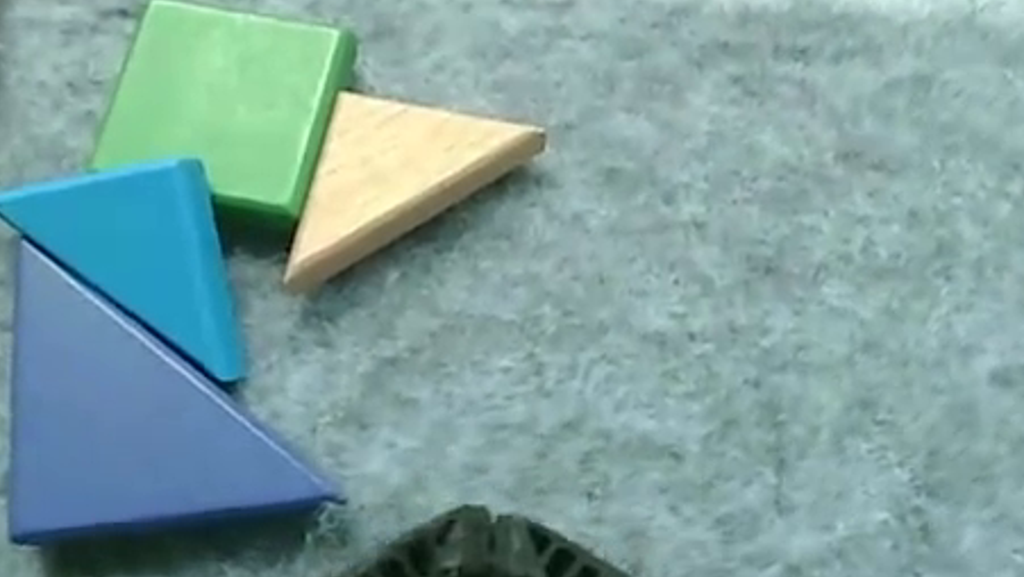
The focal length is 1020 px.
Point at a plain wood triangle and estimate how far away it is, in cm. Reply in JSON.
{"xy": [398, 160], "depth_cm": 16.3}
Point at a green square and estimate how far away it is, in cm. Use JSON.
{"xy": [230, 92], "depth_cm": 16.5}
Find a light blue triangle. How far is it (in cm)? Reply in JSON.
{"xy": [130, 228], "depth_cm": 15.4}
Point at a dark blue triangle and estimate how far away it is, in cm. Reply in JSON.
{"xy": [126, 441], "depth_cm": 14.7}
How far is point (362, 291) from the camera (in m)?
0.167
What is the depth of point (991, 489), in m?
0.164
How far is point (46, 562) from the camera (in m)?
0.152
